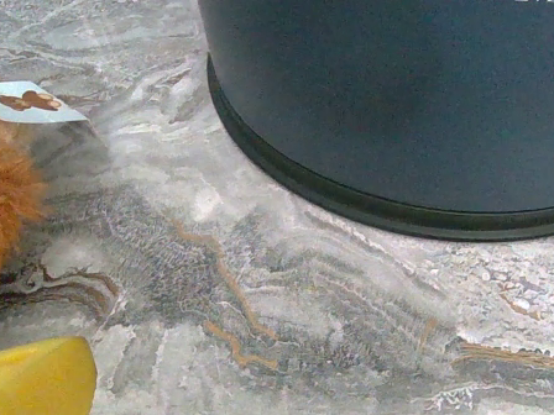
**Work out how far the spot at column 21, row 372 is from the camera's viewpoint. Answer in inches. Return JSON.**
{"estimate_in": 3}

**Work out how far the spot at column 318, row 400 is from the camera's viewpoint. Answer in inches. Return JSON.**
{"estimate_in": 6}

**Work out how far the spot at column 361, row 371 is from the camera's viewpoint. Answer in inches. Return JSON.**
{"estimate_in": 6}

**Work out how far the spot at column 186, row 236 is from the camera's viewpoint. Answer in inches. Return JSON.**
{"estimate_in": 7}

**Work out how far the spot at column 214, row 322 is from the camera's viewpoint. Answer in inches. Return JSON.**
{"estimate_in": 7}

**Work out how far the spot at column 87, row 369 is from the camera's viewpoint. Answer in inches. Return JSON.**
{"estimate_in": 4}

